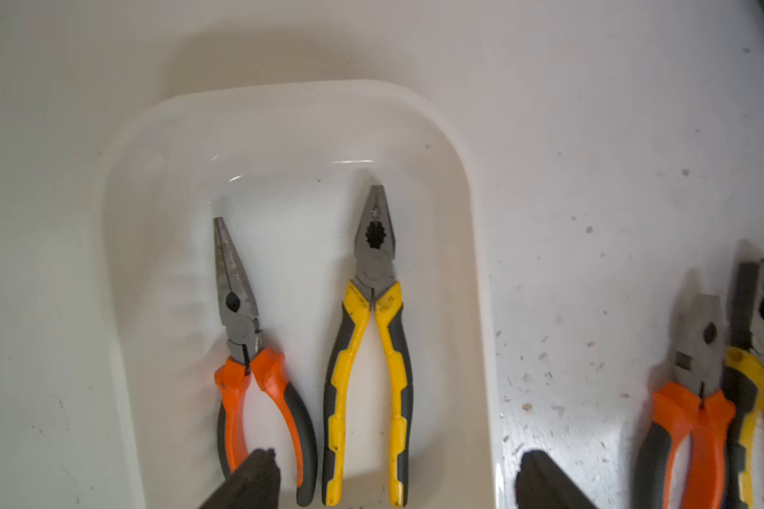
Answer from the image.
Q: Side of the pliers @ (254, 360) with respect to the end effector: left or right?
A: Left
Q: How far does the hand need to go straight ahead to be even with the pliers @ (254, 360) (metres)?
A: 0.093 metres
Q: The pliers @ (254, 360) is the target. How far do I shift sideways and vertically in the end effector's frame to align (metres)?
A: Left by 0.083 metres, then down by 0.044 metres
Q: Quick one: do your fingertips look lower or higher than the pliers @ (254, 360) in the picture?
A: Lower
